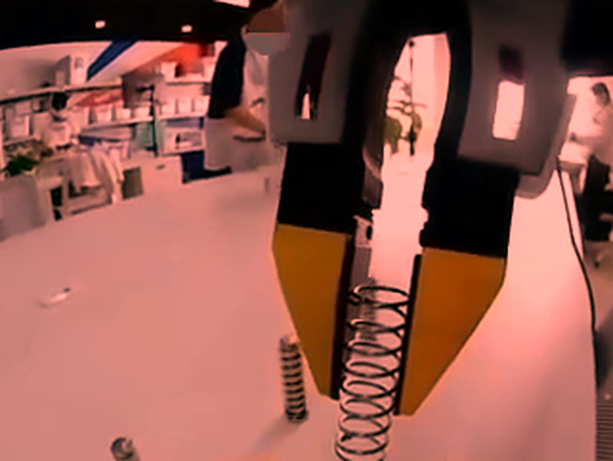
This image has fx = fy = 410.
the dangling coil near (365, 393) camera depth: 103 mm
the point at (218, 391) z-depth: 270 mm
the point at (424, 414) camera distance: 234 mm
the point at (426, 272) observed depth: 90 mm
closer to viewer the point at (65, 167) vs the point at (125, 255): The point at (125, 255)
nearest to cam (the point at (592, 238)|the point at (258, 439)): The point at (258, 439)
